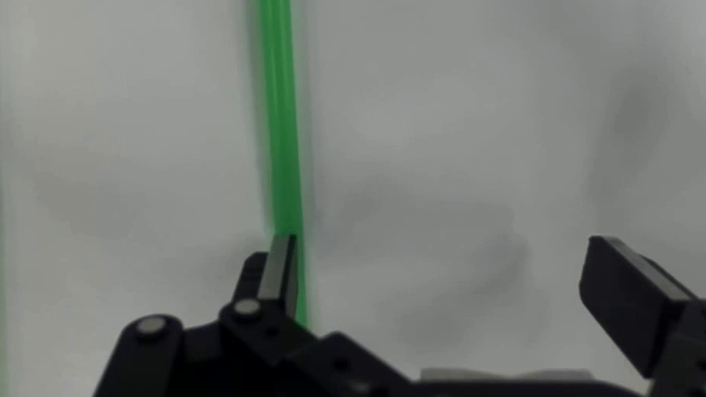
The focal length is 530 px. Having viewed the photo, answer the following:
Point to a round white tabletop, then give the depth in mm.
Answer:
[119, 106], 136 mm

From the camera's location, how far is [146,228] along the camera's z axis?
15.1cm

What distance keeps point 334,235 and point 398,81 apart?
5.1cm

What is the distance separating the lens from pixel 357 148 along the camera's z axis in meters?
0.152

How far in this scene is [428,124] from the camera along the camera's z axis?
0.500ft

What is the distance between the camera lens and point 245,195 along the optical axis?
5.98 inches

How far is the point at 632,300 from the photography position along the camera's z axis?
0.136m

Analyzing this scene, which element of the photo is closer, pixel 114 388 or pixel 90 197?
pixel 114 388

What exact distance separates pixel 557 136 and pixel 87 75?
133 millimetres

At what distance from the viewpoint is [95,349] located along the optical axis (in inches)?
6.50

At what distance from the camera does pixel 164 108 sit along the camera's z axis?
138mm

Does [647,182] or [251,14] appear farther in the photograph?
[647,182]

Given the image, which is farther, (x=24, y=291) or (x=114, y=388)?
(x=24, y=291)

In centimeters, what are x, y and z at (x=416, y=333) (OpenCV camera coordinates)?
(2.2, 4.7, 18.4)

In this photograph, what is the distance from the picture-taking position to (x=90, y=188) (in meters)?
0.143

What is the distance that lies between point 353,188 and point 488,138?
0.043 m

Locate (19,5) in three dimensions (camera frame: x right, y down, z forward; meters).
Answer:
(-0.080, -0.046, 0.122)

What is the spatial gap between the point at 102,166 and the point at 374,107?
0.252ft
